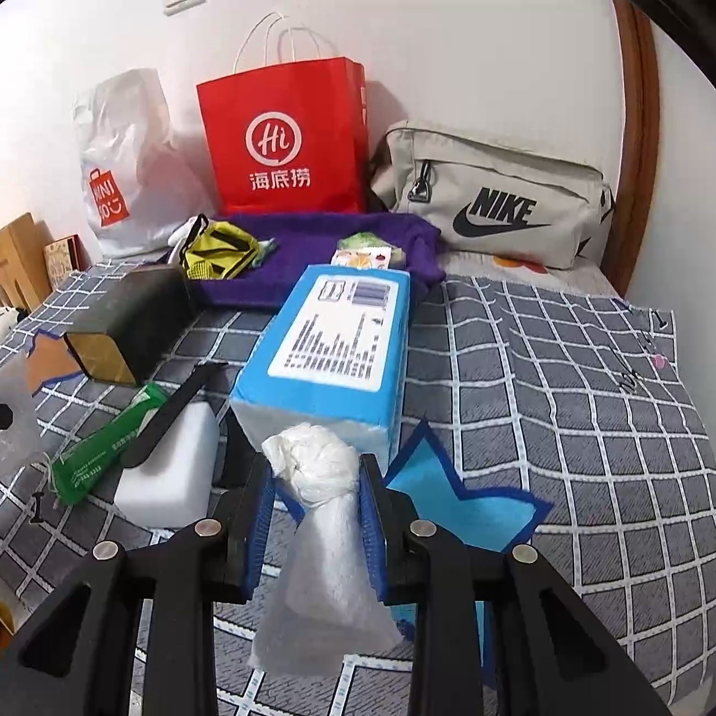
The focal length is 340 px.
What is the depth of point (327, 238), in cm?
45.2
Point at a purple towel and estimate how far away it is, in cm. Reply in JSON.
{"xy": [307, 238], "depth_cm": 45.7}
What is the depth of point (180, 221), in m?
0.48
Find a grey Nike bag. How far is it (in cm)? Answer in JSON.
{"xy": [516, 203], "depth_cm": 34.7}
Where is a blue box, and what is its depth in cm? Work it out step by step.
Location: (328, 363)
Endpoints: (251, 355), (404, 372)
Size in pixels = √((404 - 251)² + (372 - 355)²) = 154 px
Physical size ≈ 9.2 cm
Depth = focal length × physical size / size in pixels = 340 × 9.2 / 154 = 20.3 cm
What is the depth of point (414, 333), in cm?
29.8
